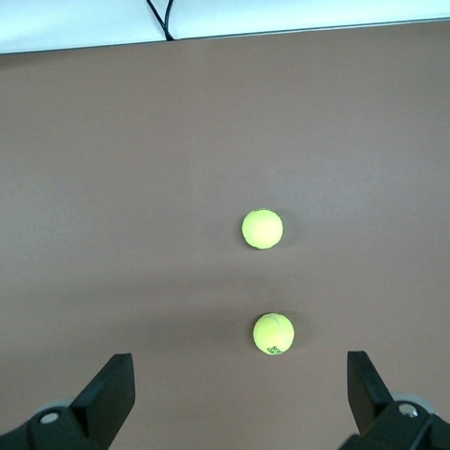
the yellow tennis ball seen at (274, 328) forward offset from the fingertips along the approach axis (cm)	40.5
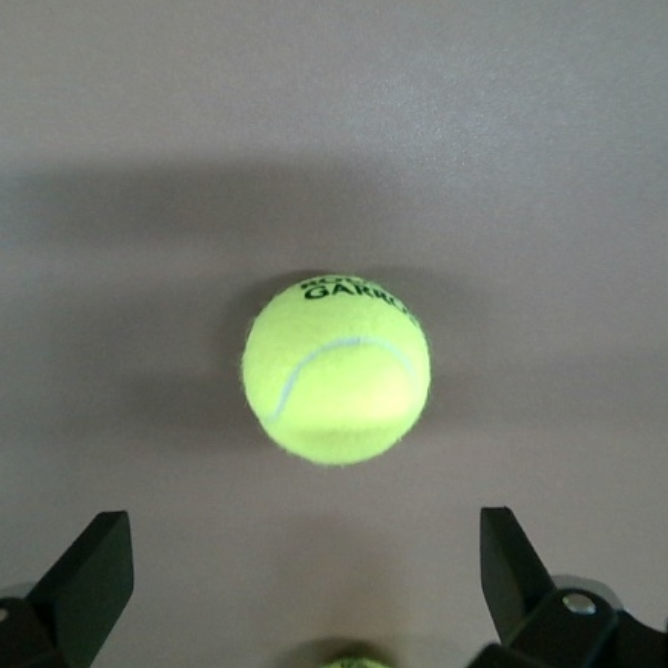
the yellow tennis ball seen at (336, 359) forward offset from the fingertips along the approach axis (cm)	3.3
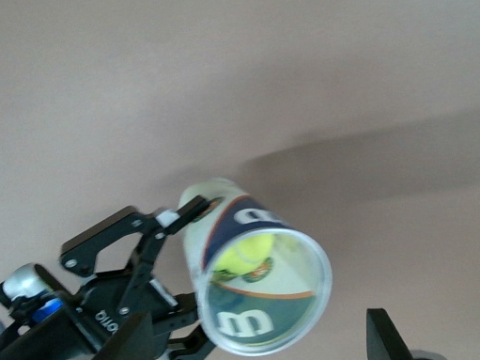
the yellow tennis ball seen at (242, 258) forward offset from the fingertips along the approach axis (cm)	8.8
